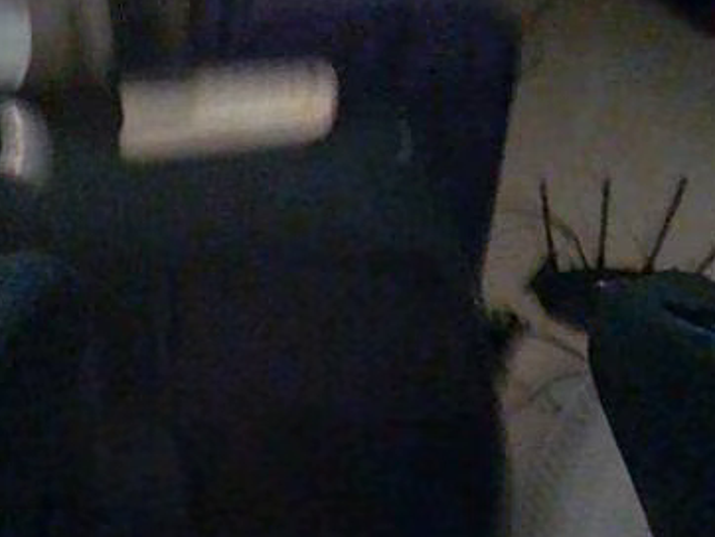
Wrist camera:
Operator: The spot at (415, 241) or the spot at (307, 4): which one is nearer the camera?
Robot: Pretty sure it's the spot at (415, 241).
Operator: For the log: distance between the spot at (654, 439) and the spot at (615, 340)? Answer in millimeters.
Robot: I'd say 13 millimeters.
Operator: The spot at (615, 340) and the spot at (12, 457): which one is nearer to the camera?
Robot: Pretty sure it's the spot at (12, 457).
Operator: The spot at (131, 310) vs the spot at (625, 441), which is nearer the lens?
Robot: Going with the spot at (625, 441).
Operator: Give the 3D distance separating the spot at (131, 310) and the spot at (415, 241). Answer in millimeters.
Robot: Just about 150 millimeters.
